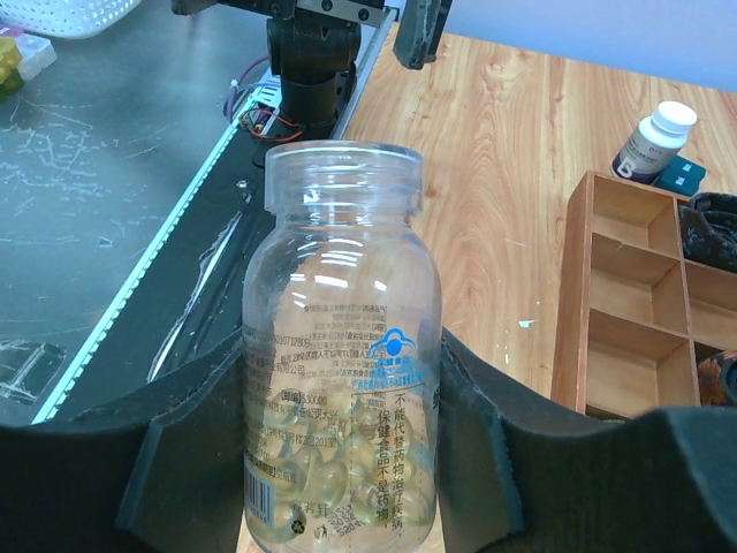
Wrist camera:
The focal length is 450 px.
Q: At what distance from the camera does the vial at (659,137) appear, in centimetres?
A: 46.7 centimetres.
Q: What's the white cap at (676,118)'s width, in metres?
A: 0.039 metres.
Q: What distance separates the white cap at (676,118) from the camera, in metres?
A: 0.455 metres.
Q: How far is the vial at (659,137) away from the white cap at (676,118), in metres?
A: 0.023 metres.
